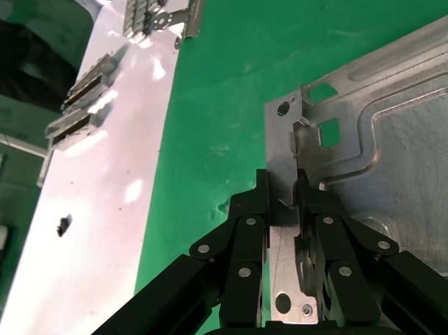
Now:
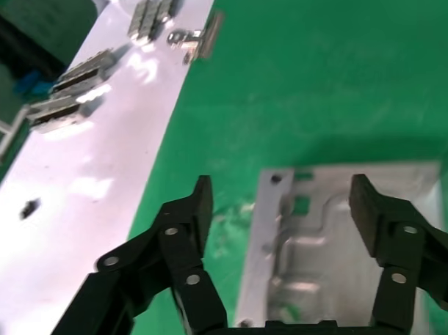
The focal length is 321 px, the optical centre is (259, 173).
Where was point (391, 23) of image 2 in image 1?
out of view
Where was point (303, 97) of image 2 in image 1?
[303, 53]
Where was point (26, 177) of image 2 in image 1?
[55, 196]
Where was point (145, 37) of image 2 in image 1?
[139, 33]
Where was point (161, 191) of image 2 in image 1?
[167, 189]
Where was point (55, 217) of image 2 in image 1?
[87, 230]
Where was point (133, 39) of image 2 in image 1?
[129, 38]
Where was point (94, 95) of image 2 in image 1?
[103, 103]
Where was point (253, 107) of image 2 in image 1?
[249, 78]
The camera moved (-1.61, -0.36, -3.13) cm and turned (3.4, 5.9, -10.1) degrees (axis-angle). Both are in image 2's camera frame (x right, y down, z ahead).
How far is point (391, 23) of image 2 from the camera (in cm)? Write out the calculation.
Match in image 1: out of view, so can't triangulate
Depth ≈ 27.8 cm
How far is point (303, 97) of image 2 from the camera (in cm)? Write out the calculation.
Match in image 1: (303, 53)
Lens distortion: small
Corrected for the turn = (303, 53) rotated by (-3.4, -5.9, 10.1) degrees = (287, 82)
Shift in x = 287 − 303 = -16 px
Pixels from centre = 287 − 259 = 28 px
Depth = (focal length × move right − pixels from centre × move ahead) ÷ shift = (321 × (-1.61) − 28 × (-3.13)) ÷ (-16) = (-516.81 − (-87.64)) ÷ (-16) = -429.17 ÷ (-16) = 26.8 cm
